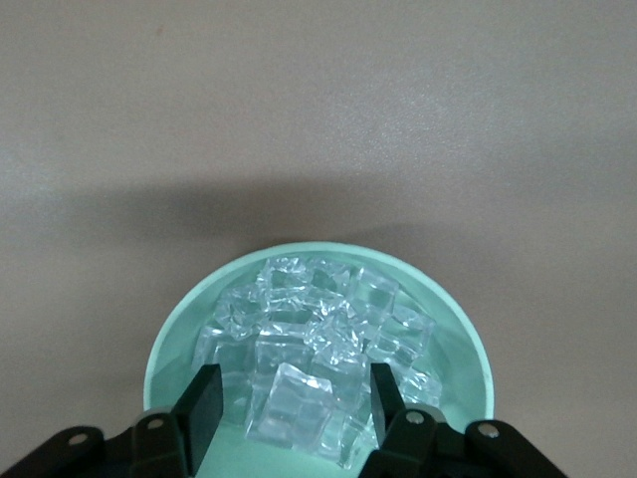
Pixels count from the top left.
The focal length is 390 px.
the ice at 293,420 depth estimate (inches): 7
